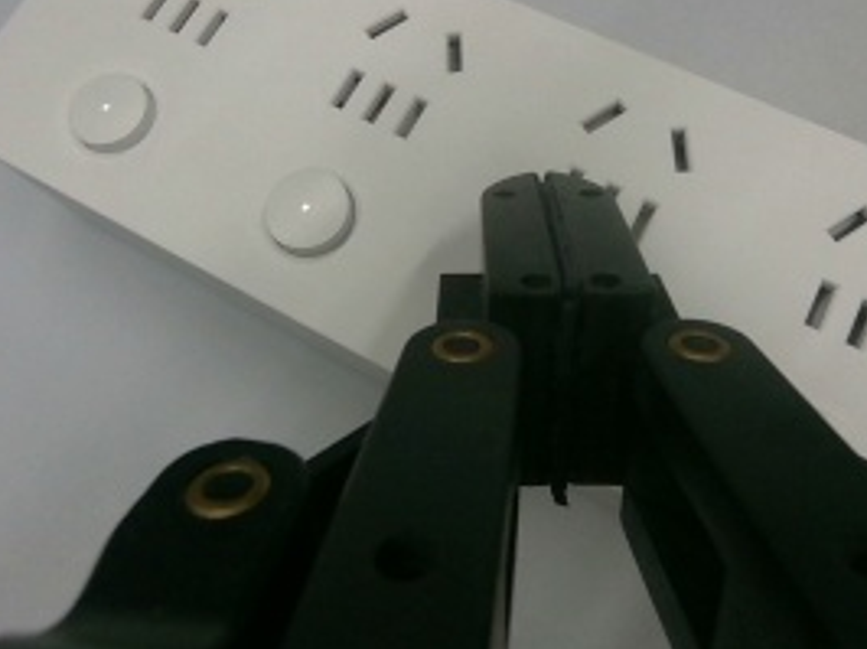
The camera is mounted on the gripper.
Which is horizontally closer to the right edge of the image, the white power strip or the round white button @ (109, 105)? the white power strip
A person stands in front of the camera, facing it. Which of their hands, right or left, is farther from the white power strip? left
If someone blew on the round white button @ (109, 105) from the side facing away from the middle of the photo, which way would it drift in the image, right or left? right
